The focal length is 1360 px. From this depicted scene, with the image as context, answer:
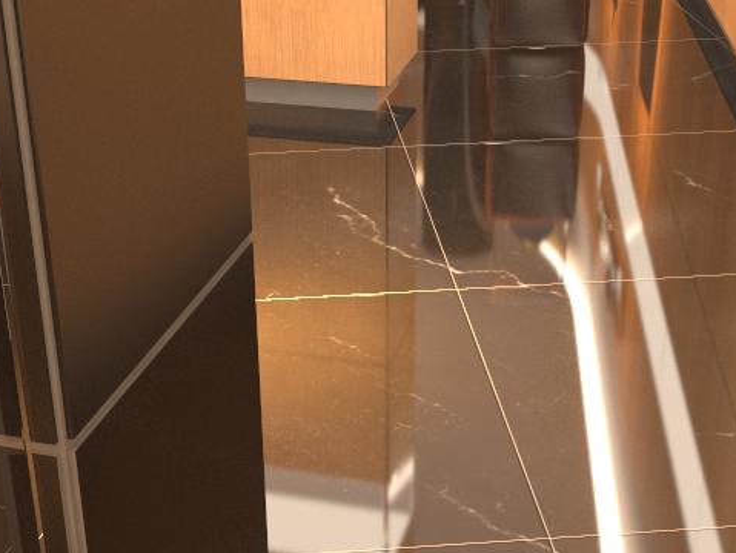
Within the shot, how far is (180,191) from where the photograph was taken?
1141mm

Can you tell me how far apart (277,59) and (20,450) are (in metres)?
3.61

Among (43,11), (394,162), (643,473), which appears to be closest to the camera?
(43,11)

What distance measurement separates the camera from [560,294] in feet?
10.8

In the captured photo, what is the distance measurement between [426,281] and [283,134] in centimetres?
115

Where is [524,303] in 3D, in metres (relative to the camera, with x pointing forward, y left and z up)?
(3.25, -0.37, -0.06)

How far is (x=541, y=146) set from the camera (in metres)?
4.20

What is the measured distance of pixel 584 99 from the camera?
4604 millimetres

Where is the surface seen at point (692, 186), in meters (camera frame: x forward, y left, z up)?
(3.90, -0.92, 0.25)

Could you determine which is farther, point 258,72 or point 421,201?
point 258,72

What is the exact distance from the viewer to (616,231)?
11.9ft

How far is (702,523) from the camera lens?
2464 mm

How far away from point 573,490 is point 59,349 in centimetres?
174

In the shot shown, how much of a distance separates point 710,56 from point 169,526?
13.8 feet

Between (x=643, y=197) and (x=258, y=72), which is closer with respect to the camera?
(x=643, y=197)

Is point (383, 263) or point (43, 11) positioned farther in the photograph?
point (383, 263)

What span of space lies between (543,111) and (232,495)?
330 cm

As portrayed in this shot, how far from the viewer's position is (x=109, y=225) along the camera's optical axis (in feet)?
3.33

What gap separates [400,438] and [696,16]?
11.0 ft

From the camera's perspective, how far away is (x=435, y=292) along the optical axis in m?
3.30

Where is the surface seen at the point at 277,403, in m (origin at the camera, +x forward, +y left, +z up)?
(2.84, 0.19, -0.27)

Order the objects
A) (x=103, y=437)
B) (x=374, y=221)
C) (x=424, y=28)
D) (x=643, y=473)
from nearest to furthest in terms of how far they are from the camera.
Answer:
(x=103, y=437), (x=643, y=473), (x=374, y=221), (x=424, y=28)

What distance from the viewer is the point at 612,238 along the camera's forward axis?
11.7 ft
